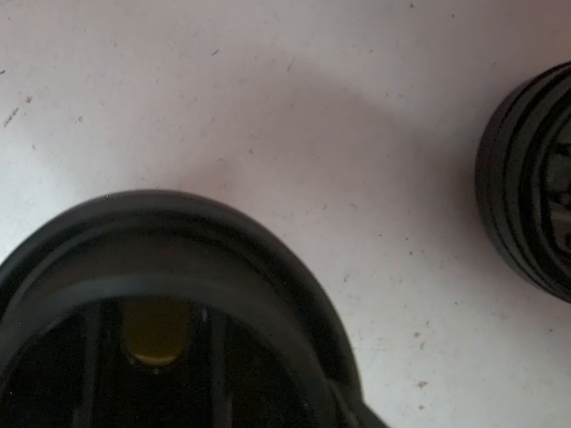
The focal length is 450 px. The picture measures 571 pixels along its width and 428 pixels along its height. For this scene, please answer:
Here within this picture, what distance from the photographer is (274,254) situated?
0.106 m

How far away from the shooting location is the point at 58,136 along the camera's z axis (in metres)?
0.185

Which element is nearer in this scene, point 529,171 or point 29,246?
point 29,246

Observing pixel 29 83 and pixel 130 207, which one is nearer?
pixel 130 207

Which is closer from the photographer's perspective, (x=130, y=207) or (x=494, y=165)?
(x=130, y=207)

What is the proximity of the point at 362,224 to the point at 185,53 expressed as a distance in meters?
0.108

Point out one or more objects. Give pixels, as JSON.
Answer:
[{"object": "smooth black lid", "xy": [152, 241]}]

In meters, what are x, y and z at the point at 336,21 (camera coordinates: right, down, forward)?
(0.021, -0.082, 0.212)

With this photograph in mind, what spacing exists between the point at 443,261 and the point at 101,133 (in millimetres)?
164

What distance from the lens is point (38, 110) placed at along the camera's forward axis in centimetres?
18.1

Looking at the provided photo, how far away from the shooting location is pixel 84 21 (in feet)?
0.599

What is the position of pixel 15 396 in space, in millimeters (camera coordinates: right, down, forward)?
(-55, 36, 86)

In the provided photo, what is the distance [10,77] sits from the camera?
17.6 centimetres

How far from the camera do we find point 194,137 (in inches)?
7.90

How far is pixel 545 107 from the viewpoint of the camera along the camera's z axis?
0.194 metres

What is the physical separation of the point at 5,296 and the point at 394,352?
0.180 metres

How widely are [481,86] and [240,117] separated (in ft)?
0.354

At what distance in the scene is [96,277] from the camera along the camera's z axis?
80 millimetres
